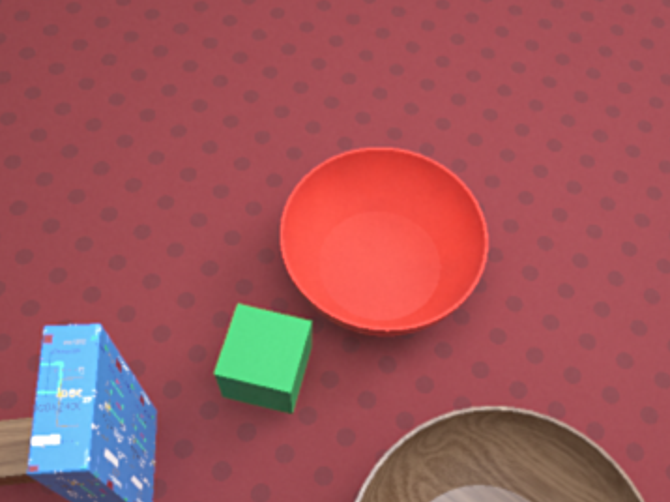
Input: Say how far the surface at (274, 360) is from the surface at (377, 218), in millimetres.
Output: About 149 millimetres.
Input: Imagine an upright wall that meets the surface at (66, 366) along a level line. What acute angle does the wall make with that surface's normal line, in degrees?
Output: About 0 degrees.
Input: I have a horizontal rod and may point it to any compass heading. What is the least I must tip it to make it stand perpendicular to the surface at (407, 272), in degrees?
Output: About 90 degrees.
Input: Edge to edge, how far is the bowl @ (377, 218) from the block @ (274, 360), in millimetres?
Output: About 10 millimetres.
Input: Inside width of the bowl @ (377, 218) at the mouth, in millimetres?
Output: About 134 millimetres.
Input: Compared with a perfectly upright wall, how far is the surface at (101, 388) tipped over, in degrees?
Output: About 2 degrees.
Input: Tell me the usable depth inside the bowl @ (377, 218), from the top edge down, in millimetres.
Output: About 44 millimetres.
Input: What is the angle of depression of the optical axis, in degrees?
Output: About 62 degrees.
